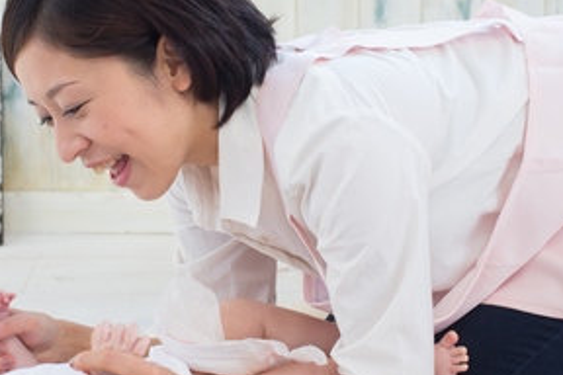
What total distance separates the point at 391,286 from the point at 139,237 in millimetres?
1978

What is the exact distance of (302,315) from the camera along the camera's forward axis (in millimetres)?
1881

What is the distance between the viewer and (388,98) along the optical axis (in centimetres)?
158

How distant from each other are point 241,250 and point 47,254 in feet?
4.50

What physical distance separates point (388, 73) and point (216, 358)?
44 centimetres

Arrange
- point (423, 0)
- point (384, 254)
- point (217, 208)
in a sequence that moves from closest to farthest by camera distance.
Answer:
point (384, 254) < point (217, 208) < point (423, 0)

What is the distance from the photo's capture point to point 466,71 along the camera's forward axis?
1.71 m

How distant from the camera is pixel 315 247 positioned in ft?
5.36

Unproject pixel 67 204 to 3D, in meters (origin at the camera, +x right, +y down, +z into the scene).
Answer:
(-0.55, 0.04, 3.39)

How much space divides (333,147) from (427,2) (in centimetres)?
189

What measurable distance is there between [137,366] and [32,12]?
16.6 inches

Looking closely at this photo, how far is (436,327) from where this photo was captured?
5.66 feet

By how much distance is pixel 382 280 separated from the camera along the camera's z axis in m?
1.47

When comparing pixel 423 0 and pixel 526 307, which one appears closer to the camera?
pixel 526 307

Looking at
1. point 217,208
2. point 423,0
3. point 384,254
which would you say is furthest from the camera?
point 423,0

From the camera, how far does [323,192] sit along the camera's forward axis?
1490 mm

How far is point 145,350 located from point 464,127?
0.48 metres

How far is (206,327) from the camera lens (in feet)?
6.01

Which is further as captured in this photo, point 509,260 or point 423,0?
point 423,0

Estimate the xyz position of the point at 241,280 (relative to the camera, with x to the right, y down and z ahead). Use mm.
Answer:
(-59, 136, 1934)

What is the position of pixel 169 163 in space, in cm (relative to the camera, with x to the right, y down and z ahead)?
(-13, -3, 156)

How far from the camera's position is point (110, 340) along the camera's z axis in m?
1.54
